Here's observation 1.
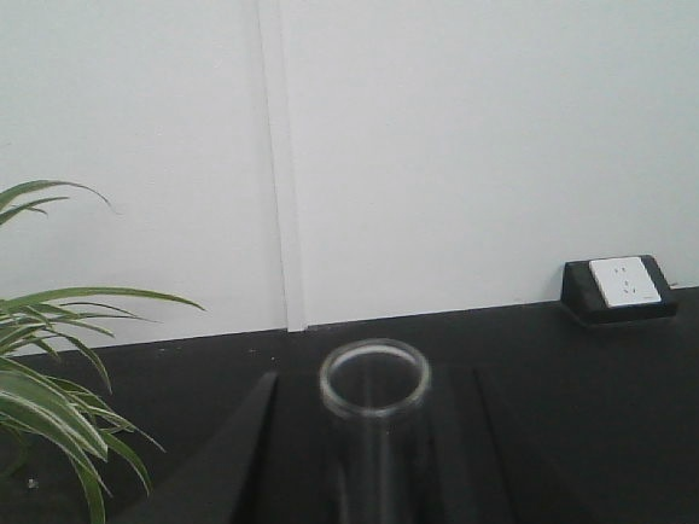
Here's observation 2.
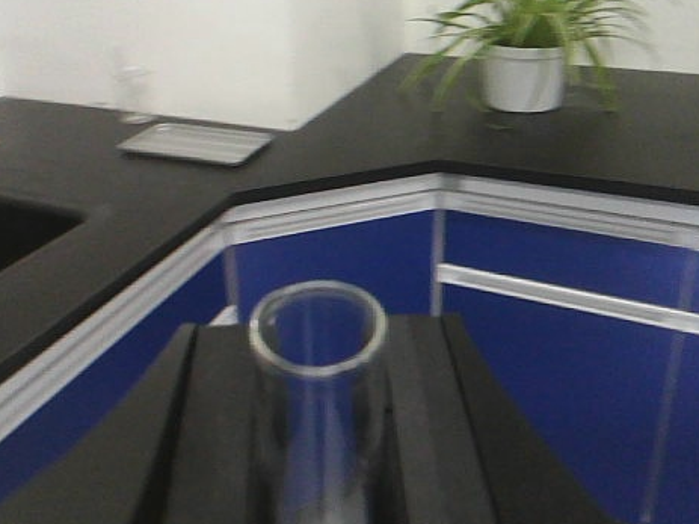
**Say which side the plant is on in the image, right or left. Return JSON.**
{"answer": "right"}

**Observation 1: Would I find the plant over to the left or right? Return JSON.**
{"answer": "left"}

